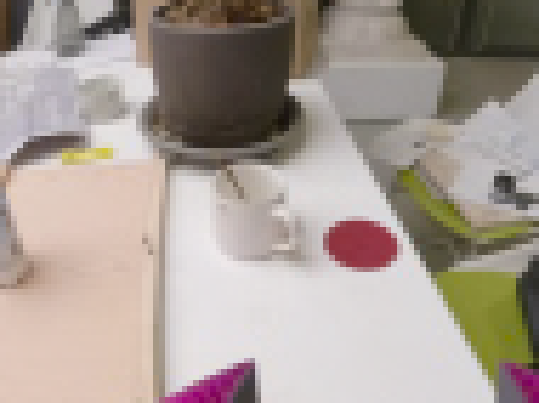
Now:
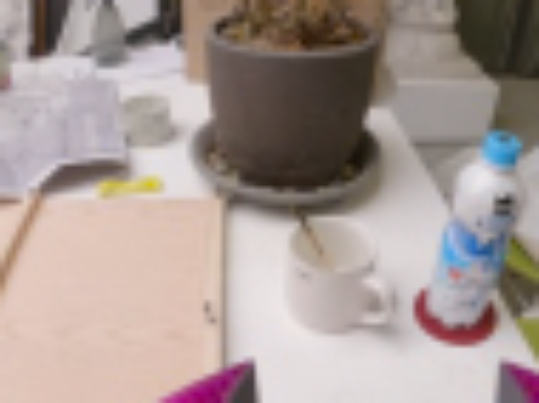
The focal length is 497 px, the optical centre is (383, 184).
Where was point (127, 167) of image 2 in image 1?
[84, 139]
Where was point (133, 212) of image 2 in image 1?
[89, 176]
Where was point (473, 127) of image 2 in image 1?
[421, 105]
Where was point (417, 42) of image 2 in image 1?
[364, 25]
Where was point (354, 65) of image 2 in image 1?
[273, 37]
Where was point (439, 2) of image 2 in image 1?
out of view
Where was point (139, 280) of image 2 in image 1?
[92, 228]
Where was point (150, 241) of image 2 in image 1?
[102, 197]
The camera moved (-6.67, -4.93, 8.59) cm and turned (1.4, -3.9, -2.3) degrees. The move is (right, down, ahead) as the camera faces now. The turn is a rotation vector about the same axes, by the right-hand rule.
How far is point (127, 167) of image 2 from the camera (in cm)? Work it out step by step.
Match in image 1: (84, 139)
Lens distortion: too large to triangulate
Depth ≈ 66.2 cm
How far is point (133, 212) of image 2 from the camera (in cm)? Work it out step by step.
Match in image 1: (89, 176)
Lens distortion: too large to triangulate
Depth ≈ 57.6 cm
